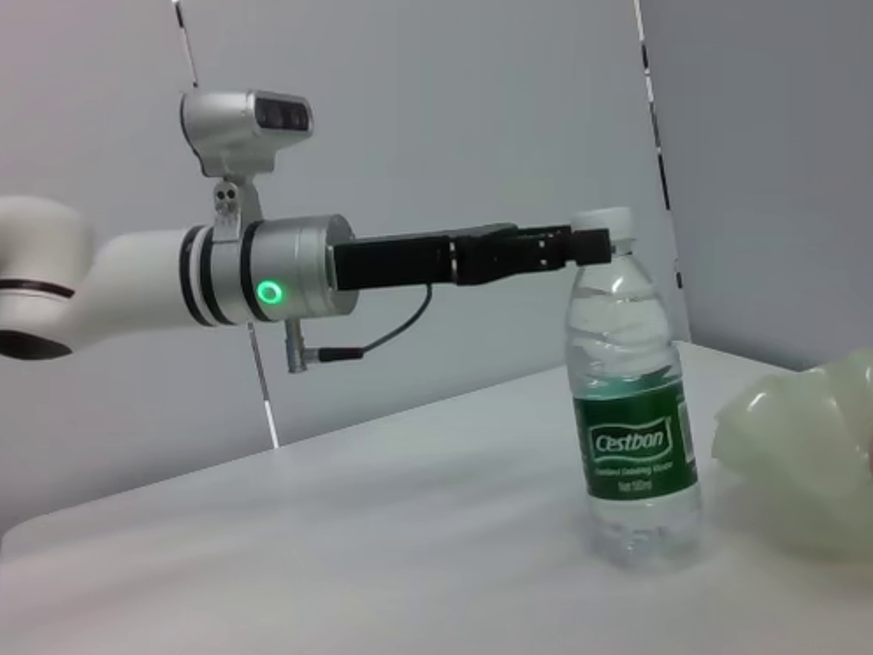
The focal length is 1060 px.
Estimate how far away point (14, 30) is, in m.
0.815
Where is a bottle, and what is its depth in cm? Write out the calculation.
Position in the image: (622, 357)
Opposite edges: (599, 211), (655, 565)
Size in the image = sqrt((655 - 599)^2 + (565 - 211)^2) = 358 px
Physical size ≈ 19.0 cm
Distance = focal length * physical size / size in the image = 1060 * 19.0 / 358 = 56.3 cm
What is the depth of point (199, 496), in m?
0.819
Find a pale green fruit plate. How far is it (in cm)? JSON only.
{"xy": [798, 429], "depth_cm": 63.6}
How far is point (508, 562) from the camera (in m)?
0.602
